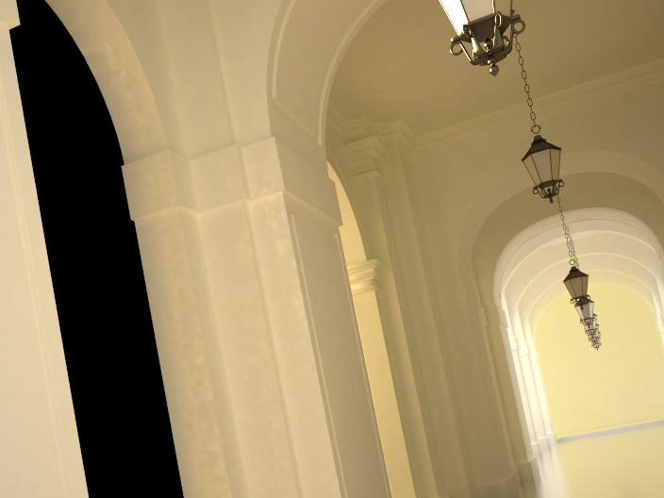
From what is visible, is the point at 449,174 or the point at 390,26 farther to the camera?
the point at 449,174

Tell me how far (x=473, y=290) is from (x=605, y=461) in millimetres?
6928

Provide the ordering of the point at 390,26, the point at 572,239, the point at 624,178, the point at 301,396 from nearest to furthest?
the point at 301,396, the point at 390,26, the point at 624,178, the point at 572,239

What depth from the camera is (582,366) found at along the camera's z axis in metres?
39.0

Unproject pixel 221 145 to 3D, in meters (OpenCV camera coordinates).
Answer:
(-0.87, -0.79, 6.67)

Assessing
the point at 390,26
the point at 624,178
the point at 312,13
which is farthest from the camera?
the point at 624,178

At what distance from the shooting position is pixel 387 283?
13155 mm

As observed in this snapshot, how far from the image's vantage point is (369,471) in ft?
22.4

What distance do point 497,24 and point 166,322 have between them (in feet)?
10.5

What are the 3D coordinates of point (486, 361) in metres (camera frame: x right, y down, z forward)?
(2.84, 2.07, 15.24)

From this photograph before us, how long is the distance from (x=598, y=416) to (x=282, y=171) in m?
35.3

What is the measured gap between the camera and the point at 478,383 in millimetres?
14178

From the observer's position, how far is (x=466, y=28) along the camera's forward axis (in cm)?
454

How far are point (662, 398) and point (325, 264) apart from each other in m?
34.7

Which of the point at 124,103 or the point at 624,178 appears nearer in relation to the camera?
the point at 124,103

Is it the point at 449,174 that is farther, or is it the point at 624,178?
the point at 624,178

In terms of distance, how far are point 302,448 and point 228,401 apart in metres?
0.68

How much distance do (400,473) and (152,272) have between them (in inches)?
280

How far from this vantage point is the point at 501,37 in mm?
4480

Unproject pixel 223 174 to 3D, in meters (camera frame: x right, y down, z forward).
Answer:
(-0.85, -0.56, 6.58)

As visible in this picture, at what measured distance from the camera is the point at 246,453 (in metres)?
6.18

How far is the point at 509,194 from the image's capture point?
15.9 metres

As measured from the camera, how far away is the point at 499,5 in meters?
4.52
